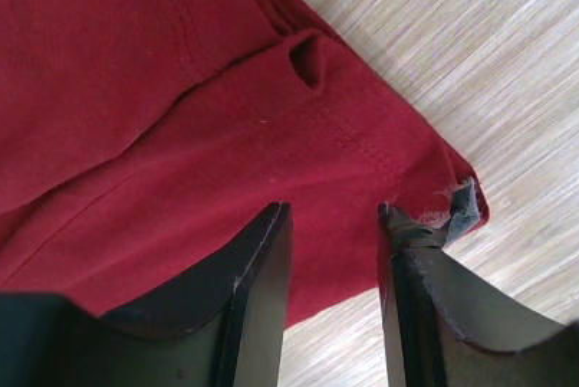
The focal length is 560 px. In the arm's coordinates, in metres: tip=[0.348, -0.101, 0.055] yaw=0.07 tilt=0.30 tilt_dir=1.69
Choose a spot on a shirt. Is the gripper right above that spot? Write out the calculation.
Shirt: pixel (55, 64)
Where the gripper would land: (336, 144)
Offset right in the picture ≈ -0.082 m
Offset up in the picture ≈ 0.027 m
Picture right, in the arm's axes = (cos(yaw), sin(yaw)) = (cos(0.07), sin(0.07)) = (0.998, 0.070)
Picture up, in the arm's axes = (-sin(yaw), cos(yaw)) = (-0.070, 0.998)
Move = offset right × picture right + offset up × picture up = -0.082 × (0.998, 0.070) + 0.027 × (-0.070, 0.998) = (-0.084, 0.021) m
Goal = tip + move = (0.348, -0.101) + (-0.084, 0.021) = (0.264, -0.080) m
Distance to move = √((-0.084)² + 0.021²) = 0.087 m
Lined up (within 0.02 m)? 0.087 ≥ 0.02, so no
